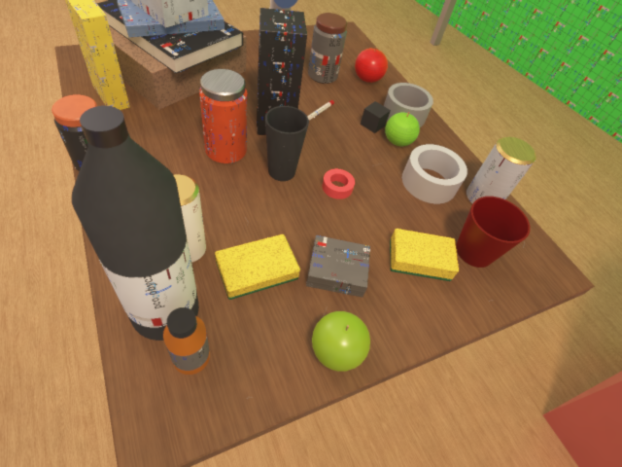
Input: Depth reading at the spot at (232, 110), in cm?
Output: 63.7
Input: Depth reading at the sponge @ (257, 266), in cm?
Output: 57.6
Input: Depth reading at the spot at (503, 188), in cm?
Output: 68.9
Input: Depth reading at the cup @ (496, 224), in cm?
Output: 66.3
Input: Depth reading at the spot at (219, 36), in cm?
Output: 77.9
